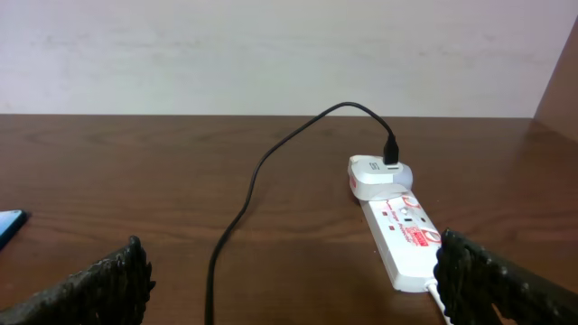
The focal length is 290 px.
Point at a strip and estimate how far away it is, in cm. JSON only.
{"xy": [404, 236], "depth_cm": 29.3}
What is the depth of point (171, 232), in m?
0.33
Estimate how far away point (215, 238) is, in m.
0.32
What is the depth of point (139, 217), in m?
0.35
